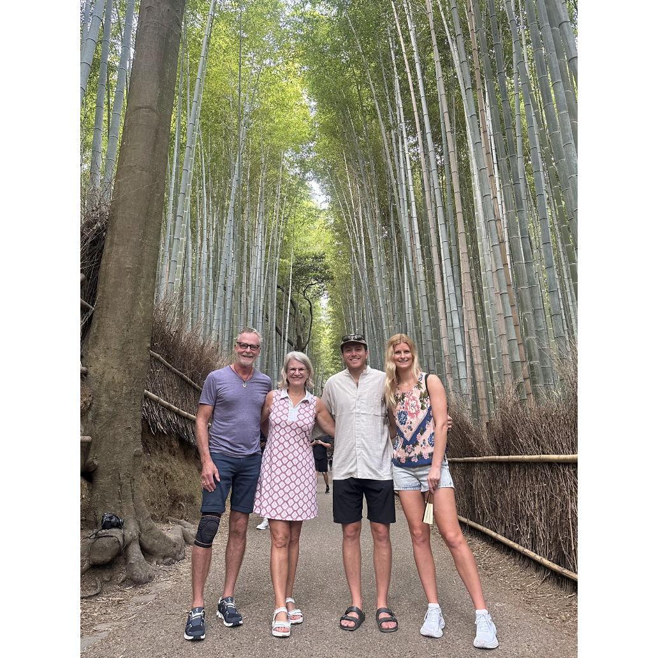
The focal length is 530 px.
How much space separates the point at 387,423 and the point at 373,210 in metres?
7.92

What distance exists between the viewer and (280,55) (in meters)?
8.80

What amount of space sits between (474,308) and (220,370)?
8.59 feet

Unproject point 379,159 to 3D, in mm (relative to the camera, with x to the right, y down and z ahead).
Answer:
(906, -3037, 9516)

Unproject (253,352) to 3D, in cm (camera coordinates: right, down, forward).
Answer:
(-34, 10, 239)

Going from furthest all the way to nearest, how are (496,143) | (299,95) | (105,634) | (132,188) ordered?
(299,95), (496,143), (132,188), (105,634)

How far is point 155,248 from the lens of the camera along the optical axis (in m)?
3.13

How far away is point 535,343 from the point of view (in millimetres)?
3414

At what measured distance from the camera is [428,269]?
26.9ft

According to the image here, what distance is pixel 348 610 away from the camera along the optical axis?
218 centimetres

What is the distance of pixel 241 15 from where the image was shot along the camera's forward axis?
762 cm

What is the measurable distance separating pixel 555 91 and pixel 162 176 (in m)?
2.21

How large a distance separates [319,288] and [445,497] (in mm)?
19003

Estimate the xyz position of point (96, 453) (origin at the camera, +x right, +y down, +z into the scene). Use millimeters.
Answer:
(-1223, 652, 2801)

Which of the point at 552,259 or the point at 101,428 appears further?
the point at 552,259

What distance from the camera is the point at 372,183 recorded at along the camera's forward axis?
906 cm

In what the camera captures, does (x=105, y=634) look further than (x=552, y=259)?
No

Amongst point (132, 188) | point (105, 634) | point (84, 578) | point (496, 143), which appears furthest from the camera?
point (496, 143)

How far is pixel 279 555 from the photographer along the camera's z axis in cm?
218

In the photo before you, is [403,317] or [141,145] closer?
[141,145]

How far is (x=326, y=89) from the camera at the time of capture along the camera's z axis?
8539 mm

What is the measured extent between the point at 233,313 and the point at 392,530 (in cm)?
576

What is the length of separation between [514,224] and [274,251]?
9.73m
